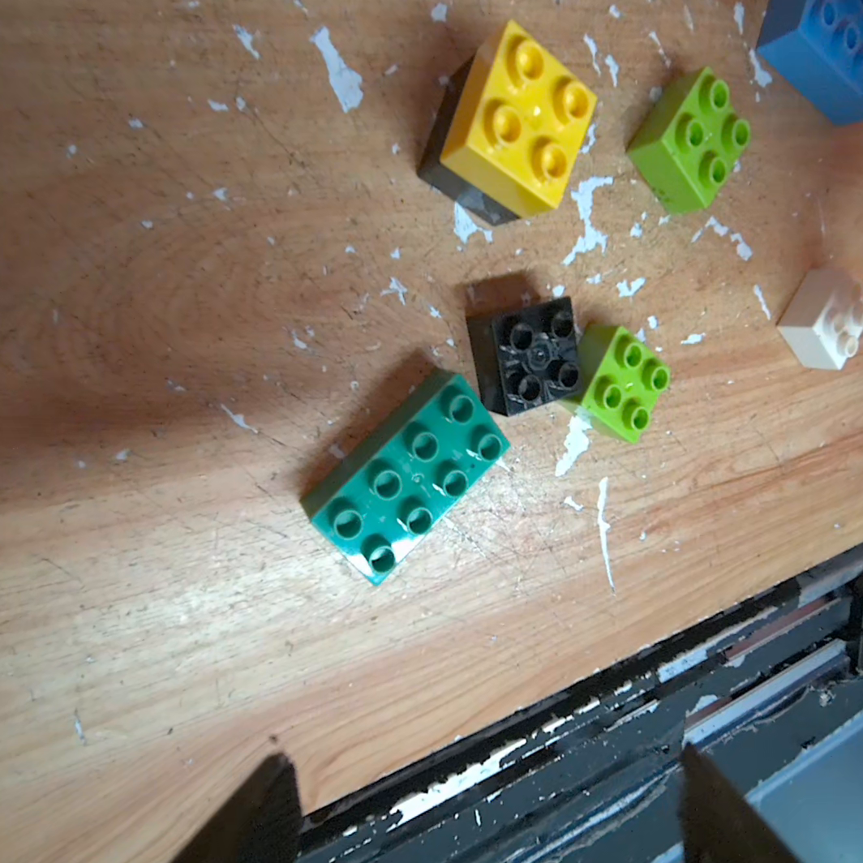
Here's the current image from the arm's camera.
Does nudging the blue brick at [835, 45] on its left side, as the camera sees it, move it closer or farther, relative to the black block at [521, 342]? farther
Suppose the black block at [521, 342] was accidentally set down in the blue brick at [835, 45]'s spot. To return it, should it go left or right in this view? left
